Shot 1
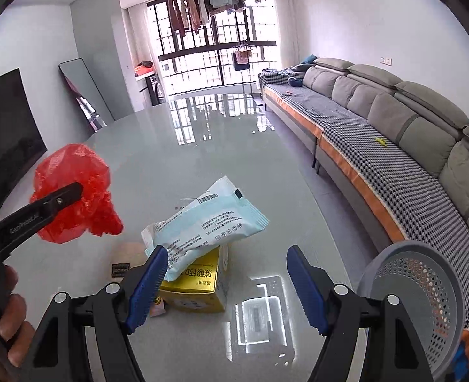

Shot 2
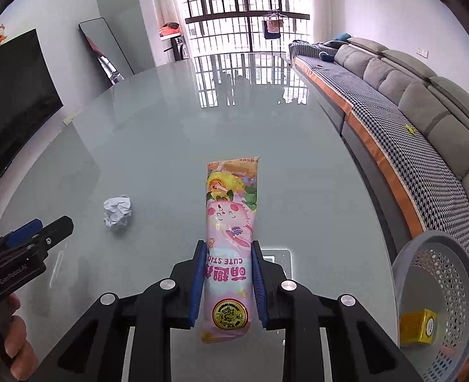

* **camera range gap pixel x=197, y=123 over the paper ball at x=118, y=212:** 13.9 cm
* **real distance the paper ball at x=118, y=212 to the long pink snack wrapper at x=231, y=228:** 14.5 cm
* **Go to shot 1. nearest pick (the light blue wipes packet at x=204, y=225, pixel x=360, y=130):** the light blue wipes packet at x=204, y=225
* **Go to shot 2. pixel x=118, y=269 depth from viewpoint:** 16.6 cm
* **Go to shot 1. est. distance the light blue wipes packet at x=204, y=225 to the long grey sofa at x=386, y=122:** 153.3 cm
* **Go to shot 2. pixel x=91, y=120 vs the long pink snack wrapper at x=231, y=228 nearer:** the long pink snack wrapper at x=231, y=228
